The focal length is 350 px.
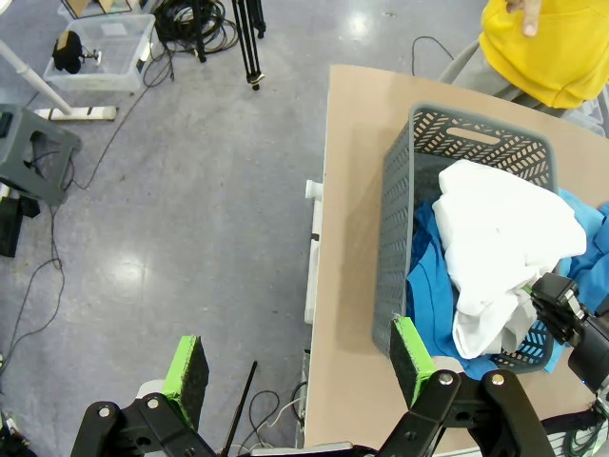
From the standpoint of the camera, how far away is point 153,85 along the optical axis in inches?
54.41

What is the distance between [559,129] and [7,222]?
2.022m

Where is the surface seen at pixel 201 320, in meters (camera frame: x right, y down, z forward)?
(-0.401, 0.348, 1.270)

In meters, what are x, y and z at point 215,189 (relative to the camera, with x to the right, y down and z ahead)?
(-0.355, -0.163, 1.338)

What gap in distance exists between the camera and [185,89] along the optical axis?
4.554 ft

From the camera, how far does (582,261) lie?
40.3cm

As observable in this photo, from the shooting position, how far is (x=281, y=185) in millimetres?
1359

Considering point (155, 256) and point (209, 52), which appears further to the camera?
point (209, 52)

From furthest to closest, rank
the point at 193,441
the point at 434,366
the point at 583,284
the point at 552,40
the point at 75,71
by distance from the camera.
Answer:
the point at 75,71 > the point at 552,40 > the point at 583,284 > the point at 434,366 > the point at 193,441

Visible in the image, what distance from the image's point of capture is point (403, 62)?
1481 millimetres

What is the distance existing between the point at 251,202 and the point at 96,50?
1161mm

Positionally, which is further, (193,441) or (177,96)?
(177,96)

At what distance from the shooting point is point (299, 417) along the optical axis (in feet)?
3.992

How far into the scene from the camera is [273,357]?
127.2cm

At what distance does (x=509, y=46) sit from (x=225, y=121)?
3.662ft

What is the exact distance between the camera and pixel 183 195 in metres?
1.327

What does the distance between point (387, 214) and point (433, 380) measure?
34.2 centimetres
